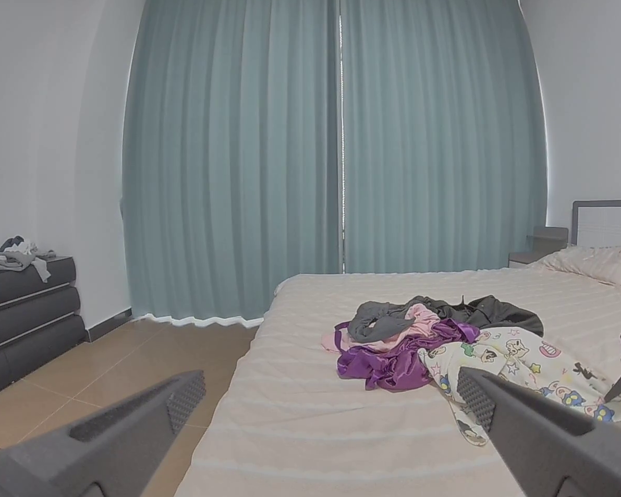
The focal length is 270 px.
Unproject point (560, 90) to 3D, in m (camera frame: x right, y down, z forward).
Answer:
(1.895, -1.209, 1.362)

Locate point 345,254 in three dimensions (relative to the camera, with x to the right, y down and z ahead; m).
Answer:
(0.232, 0.039, 1.771)

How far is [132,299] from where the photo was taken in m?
1.91

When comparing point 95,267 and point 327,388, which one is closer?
point 327,388

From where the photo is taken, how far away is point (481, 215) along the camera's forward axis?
174.1 centimetres

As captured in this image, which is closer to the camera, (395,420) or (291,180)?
(395,420)

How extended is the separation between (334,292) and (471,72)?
6.336ft

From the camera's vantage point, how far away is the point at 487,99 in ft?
5.32

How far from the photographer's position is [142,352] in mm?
1439

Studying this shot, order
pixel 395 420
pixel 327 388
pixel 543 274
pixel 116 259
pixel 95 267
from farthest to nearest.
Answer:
pixel 116 259, pixel 95 267, pixel 543 274, pixel 327 388, pixel 395 420

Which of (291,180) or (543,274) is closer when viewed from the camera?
(543,274)

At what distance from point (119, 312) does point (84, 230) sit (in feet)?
2.18

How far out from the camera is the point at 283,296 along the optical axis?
44.86 inches

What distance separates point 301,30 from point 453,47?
3.784ft

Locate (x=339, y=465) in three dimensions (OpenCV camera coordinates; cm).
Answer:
(3.5, 29.8, 30.9)

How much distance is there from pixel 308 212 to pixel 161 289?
124.5 cm

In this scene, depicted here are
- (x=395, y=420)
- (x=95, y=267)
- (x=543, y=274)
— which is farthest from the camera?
(x=95, y=267)

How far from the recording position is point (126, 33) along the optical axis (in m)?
1.50

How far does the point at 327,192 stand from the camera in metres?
1.74

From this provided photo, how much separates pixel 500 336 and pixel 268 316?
71.0cm

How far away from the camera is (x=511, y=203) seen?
173.2 cm

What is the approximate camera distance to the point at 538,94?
1.58m

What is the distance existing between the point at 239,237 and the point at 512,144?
2.17 meters
